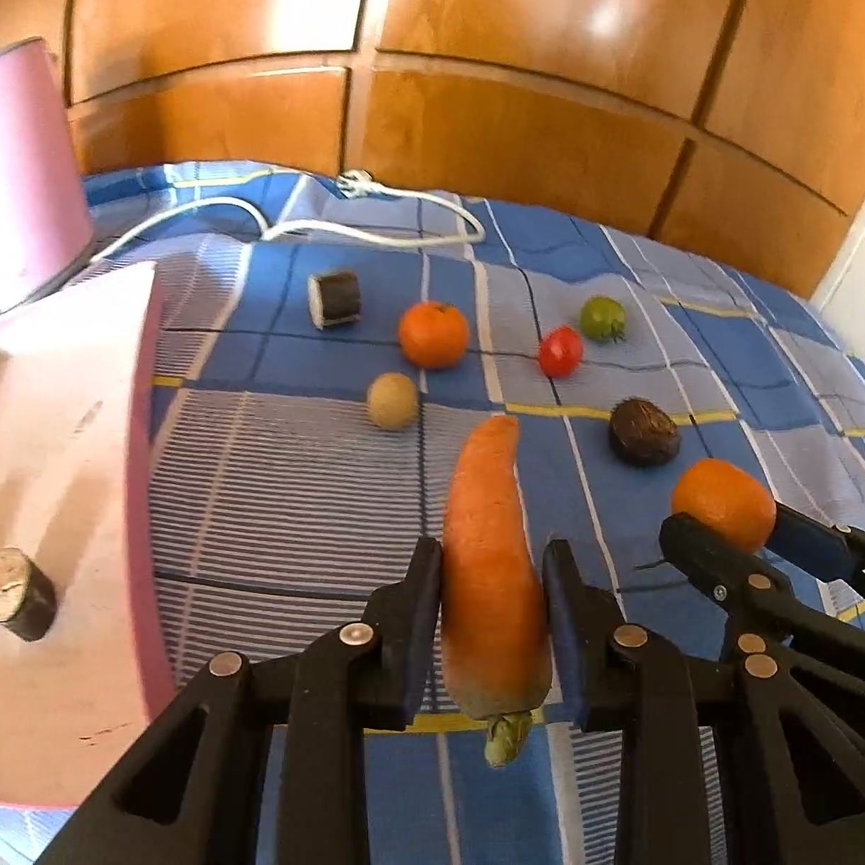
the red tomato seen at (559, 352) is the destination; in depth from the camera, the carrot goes farther
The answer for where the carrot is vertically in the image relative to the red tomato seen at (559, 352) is down.
